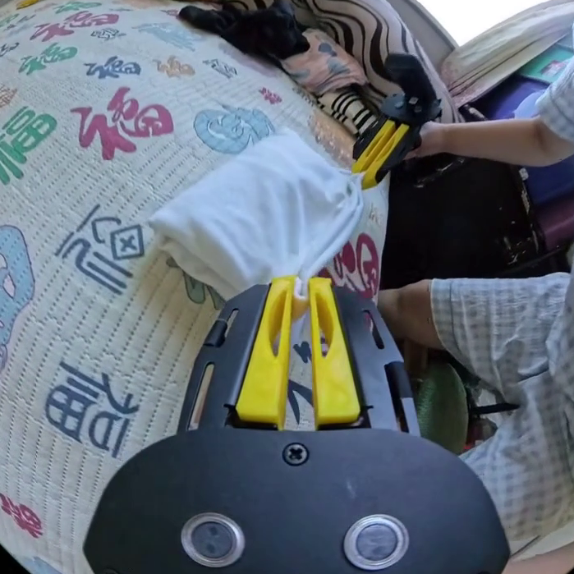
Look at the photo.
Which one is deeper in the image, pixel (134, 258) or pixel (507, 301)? pixel (507, 301)
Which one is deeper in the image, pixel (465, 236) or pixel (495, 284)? pixel (465, 236)
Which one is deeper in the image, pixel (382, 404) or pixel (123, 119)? pixel (123, 119)
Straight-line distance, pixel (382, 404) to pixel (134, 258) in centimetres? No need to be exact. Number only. 22
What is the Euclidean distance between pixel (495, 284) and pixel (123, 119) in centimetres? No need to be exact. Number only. 69
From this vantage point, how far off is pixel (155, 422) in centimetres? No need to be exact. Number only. 17
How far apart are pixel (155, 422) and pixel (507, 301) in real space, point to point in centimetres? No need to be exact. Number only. 56
